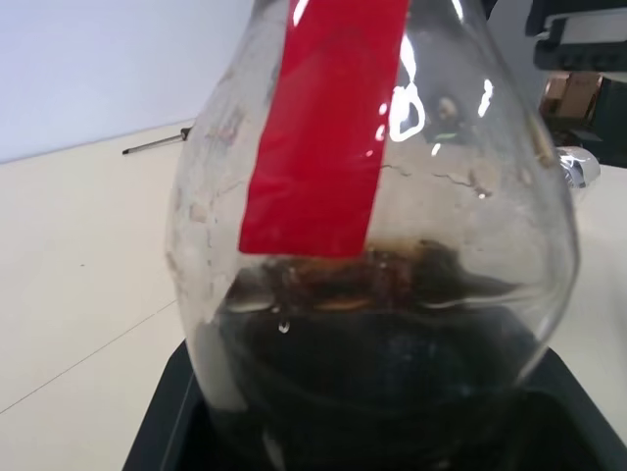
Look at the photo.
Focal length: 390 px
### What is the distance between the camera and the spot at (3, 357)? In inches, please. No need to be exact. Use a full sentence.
The distance from the camera to the spot at (3, 357) is 9in.

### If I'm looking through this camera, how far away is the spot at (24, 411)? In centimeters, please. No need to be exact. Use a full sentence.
The spot at (24, 411) has a depth from the camera of 19cm.

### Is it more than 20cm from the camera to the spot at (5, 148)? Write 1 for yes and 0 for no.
1

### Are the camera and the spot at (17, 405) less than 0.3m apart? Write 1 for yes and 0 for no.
1

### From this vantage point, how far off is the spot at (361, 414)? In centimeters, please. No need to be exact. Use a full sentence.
From where the picture was taken, the spot at (361, 414) is about 7cm away.

